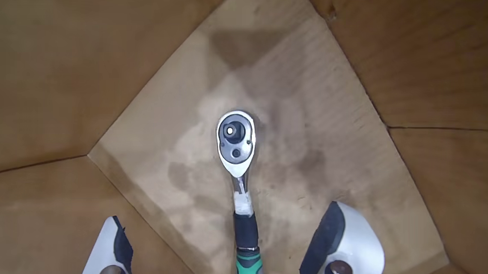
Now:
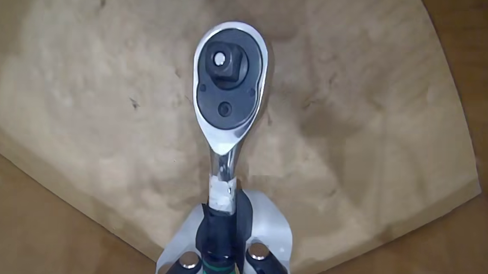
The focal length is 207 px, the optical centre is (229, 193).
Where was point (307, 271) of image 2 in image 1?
out of view
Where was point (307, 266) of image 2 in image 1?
out of view
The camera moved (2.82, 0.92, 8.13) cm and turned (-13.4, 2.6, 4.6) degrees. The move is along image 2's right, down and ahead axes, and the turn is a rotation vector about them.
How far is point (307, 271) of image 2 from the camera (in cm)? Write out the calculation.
Same point in image 1: out of view, so can't triangulate
Depth ≈ 17.3 cm
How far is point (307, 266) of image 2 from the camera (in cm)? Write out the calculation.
Same point in image 1: out of view, so can't triangulate
Depth ≈ 17.0 cm
